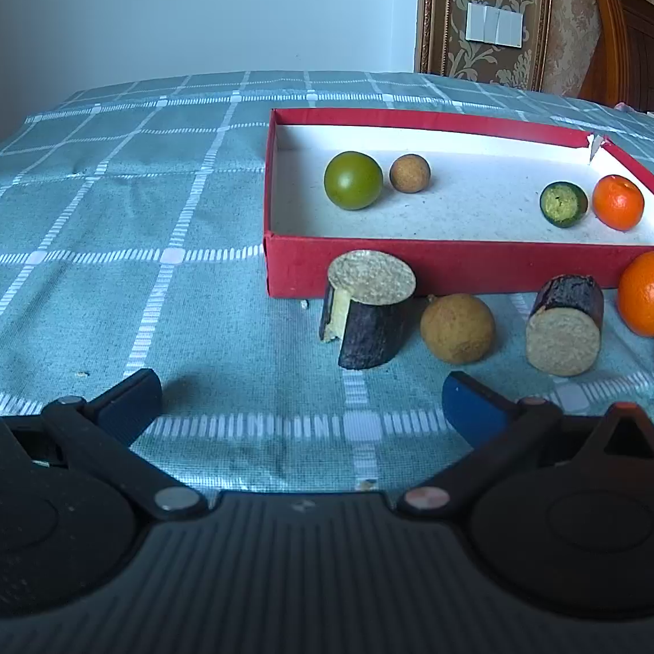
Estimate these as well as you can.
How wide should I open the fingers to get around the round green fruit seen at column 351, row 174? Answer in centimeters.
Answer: roughly 3.4 cm
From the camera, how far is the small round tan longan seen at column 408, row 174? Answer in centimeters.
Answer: roughly 25.8 cm
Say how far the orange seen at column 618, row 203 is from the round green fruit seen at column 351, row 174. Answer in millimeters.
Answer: roughly 196 mm
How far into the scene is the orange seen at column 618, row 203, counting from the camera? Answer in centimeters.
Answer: roughly 23.8 cm
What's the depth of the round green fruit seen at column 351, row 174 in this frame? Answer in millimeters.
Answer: roughly 236 mm
